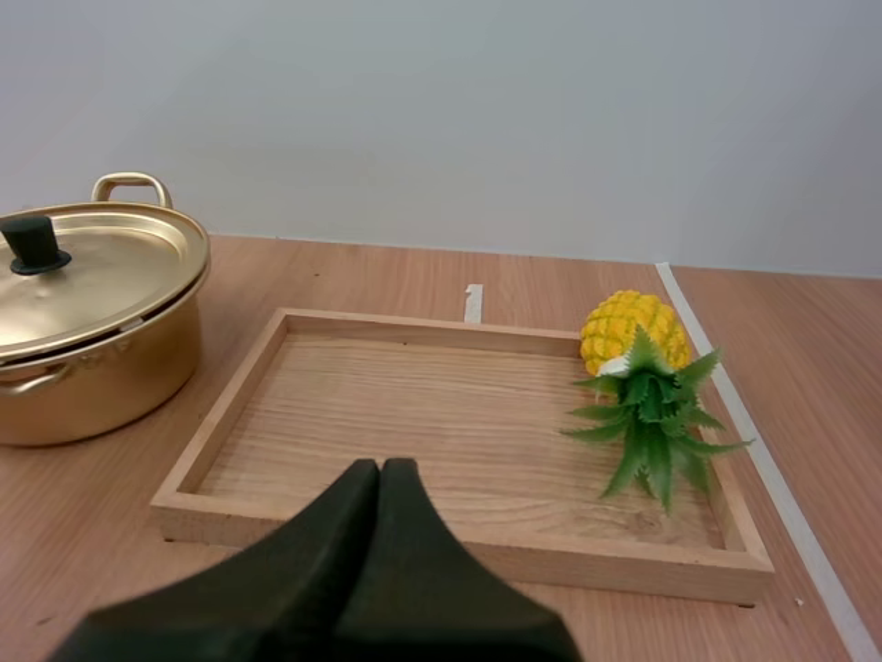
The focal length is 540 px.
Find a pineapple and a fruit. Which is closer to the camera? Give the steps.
Pineapple: at (636, 348), depth ≈ 25.5 cm
Fruit: at (608, 331), depth ≈ 28.6 cm
Comparison: 25.5 < 28.6
Answer: pineapple
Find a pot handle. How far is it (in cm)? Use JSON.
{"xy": [108, 182], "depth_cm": 36.2}
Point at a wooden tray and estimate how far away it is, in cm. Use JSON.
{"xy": [332, 389], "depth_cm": 31.4}
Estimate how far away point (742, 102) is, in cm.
39.1
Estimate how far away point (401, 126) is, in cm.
42.4
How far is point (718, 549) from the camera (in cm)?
21.6
